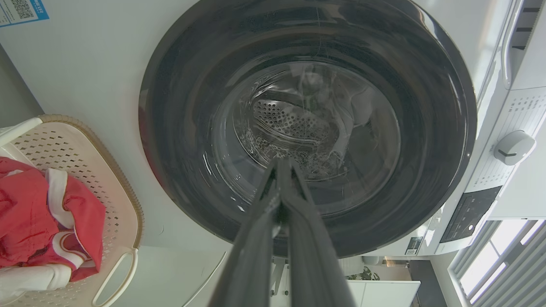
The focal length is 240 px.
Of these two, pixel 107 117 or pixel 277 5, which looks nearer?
pixel 277 5

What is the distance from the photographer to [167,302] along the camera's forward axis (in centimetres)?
80.1

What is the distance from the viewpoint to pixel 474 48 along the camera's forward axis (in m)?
0.252

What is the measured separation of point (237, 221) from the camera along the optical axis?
44.4 cm

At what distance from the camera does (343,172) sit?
404 millimetres

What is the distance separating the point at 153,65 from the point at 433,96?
33.1 cm

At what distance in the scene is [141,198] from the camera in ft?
1.558

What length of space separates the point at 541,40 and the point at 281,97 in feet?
1.031

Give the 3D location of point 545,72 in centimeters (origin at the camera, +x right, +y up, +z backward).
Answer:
(32.2, 9.7, -25.4)

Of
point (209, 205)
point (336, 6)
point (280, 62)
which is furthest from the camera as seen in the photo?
point (209, 205)

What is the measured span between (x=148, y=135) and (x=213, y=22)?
179 millimetres

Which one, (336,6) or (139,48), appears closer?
(336,6)

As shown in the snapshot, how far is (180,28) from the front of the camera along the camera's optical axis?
269 millimetres

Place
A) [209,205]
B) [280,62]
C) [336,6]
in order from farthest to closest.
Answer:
[209,205] → [280,62] → [336,6]

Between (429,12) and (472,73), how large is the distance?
0.092 metres

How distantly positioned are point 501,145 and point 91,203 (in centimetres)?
64.2

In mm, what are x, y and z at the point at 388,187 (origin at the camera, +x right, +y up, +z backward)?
(178, -52, -359)

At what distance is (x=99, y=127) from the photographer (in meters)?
0.393

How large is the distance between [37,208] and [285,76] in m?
0.407

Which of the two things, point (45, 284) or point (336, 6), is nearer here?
point (336, 6)

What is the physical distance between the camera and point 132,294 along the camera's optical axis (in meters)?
0.638

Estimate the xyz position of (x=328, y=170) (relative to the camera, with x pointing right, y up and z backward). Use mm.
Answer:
(99, -31, -414)

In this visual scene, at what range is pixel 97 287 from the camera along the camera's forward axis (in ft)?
1.284
